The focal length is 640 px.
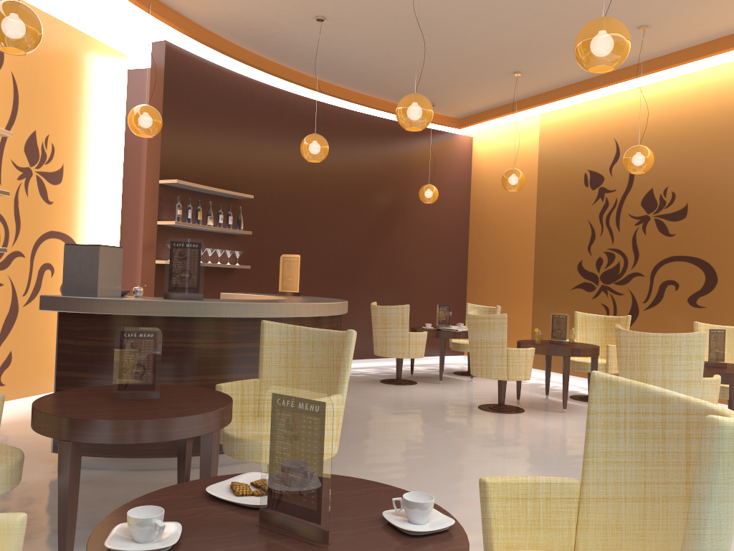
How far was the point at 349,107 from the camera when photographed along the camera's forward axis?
9.58 metres

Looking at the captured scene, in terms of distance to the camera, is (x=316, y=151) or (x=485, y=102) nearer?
(x=316, y=151)

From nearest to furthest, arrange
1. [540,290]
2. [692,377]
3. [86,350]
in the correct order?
[86,350], [692,377], [540,290]

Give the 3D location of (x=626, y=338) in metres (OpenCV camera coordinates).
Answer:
(1.99, 0.49, 4.87)

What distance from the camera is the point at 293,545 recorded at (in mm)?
1412

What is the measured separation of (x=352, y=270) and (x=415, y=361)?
6.49 feet

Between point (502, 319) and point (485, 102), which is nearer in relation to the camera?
point (502, 319)

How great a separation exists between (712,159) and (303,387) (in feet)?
19.1

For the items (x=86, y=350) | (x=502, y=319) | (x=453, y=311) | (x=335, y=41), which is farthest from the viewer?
(x=453, y=311)

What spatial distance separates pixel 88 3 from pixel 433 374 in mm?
6168

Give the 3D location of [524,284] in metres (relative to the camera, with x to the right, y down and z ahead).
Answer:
(2.38, 0.14, 9.61)

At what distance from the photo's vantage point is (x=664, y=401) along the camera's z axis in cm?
185

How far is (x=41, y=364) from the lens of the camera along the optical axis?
6405 mm

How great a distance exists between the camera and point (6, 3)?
3515 mm

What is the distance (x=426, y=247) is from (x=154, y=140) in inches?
190

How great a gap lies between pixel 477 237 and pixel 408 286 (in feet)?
4.88

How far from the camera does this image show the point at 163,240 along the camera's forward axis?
6.97m

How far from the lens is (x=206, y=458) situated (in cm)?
279

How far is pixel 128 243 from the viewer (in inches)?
311

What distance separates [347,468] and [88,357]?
184 cm

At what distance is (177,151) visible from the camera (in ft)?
23.3

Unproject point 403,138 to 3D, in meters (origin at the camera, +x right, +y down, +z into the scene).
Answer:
(0.58, -2.15, 10.01)

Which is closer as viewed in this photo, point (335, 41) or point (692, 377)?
point (692, 377)
